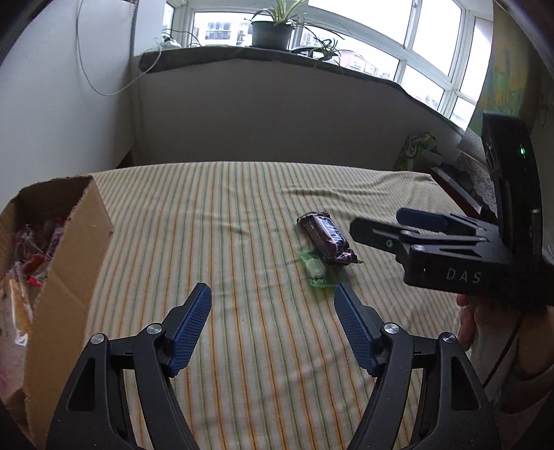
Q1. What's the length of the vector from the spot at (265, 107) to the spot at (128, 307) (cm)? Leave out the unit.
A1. 65.5

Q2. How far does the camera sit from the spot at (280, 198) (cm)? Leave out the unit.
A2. 25.3

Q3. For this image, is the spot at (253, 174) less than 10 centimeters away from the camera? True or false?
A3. false

